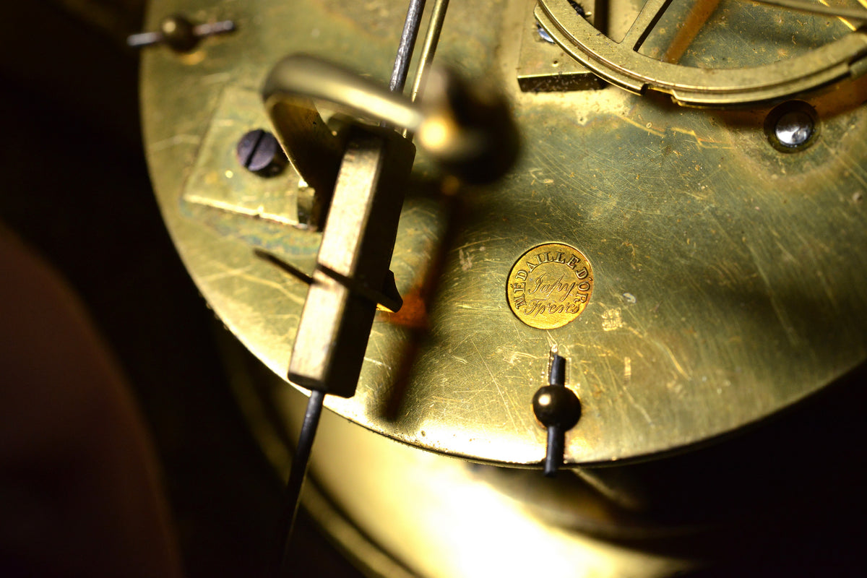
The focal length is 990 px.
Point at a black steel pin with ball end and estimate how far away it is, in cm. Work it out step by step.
Pixel: (555, 412)
Edge pixels: (552, 476), (555, 349)
Apparent span = √((555 - 552)² + (476 - 349)²) = 127 px
Physical span ≈ 1.2 cm
Depth = focal length · physical span / apparent span = 990 · 1.2 / 127 = 9.4 cm
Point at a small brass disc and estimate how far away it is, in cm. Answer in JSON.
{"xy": [550, 285], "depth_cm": 9.5}
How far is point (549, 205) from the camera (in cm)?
9.8
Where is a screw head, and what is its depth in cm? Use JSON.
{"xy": [260, 153], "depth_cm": 10.7}
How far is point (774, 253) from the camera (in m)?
0.090
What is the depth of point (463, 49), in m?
0.107
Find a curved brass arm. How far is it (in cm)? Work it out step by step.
Pixel: (435, 122)
Edge pixels: (265, 103), (516, 136)
Apparent span = √((516 - 265)² + (136 - 103)²) = 253 px
Physical span ≈ 2.4 cm
Depth = focal length · physical span / apparent span = 990 · 2.4 / 253 = 9.4 cm
